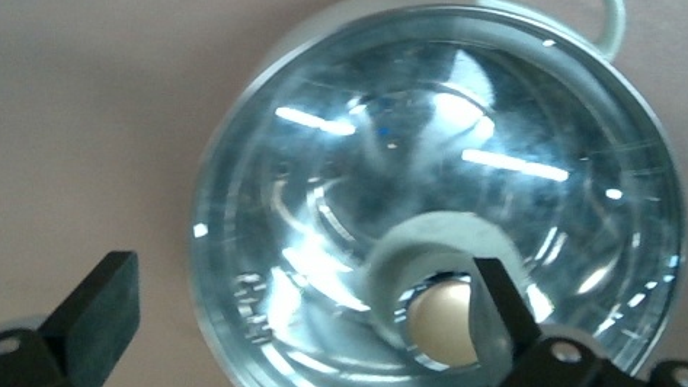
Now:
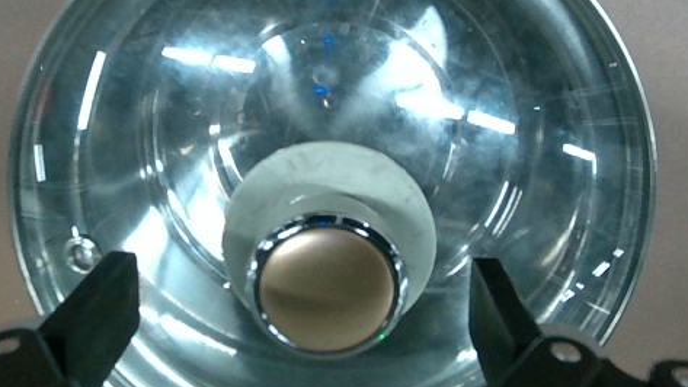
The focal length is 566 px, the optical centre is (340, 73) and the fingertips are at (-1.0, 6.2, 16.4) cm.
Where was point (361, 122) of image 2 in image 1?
[433, 172]
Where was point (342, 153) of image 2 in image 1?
[459, 220]
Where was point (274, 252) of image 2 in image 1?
[416, 299]
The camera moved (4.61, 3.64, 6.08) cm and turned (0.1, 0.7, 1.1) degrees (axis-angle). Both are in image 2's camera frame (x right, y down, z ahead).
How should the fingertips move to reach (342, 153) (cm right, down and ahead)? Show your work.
Match in image 1: (459, 220)
Lens distortion: small
Without the rotation = (459, 220) rotated by (-0.1, -0.7, -1.1) degrees = (455, 218)
Disparity in x = 455 - 342 = 113 px
Pixels from centre = 455 - 340 = 115 px
Depth = (focal length × move right - pixels from centre × move ahead) / disparity = (566 × 4.61 - 115 × 6.08) / 113 = (2609.26 - 699.2) / 113 = 1910.06 / 113 = 16.9 cm
Right of the camera = (x - centre x) × depth / focal length = (342 - 340) × 16.9 / 566 = 0.1 cm
Down from the camera = (y - centre y) × depth / focal length = (153 - 73) × 16.9 / 566 = 2.4 cm
Offset = (right, down, depth) - fingertips = (0.1, 2.4, 16.9) - (-1.0, 6.2, 16.4) = (1.1, -3.8, 0.5) cm
Between the fingers? no
